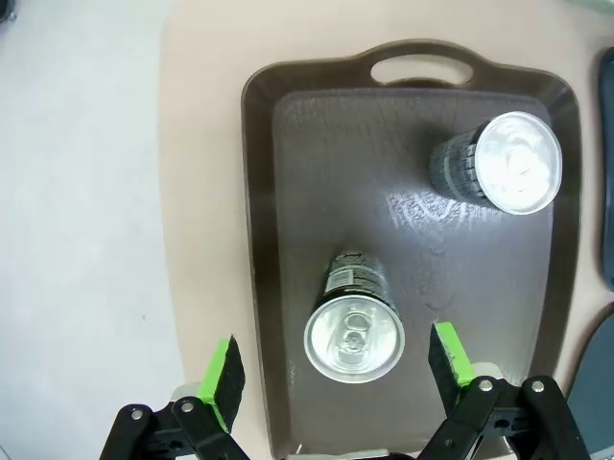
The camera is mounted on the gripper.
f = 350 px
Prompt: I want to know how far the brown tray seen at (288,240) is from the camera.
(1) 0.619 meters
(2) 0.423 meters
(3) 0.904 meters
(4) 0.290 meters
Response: (4)

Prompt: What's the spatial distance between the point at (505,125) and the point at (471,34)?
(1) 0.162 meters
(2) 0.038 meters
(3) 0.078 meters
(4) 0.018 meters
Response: (1)

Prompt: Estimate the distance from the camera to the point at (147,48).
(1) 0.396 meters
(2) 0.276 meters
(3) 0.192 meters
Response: (2)

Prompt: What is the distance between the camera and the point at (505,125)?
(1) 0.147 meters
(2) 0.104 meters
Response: (1)

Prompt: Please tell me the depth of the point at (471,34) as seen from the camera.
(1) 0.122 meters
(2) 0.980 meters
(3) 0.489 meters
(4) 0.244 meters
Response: (4)

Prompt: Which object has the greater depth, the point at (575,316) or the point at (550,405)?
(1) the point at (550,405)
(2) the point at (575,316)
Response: (2)

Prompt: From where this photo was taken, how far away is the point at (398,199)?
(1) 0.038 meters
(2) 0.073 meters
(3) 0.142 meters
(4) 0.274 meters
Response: (4)

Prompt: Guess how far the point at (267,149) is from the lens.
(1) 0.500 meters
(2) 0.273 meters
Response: (2)

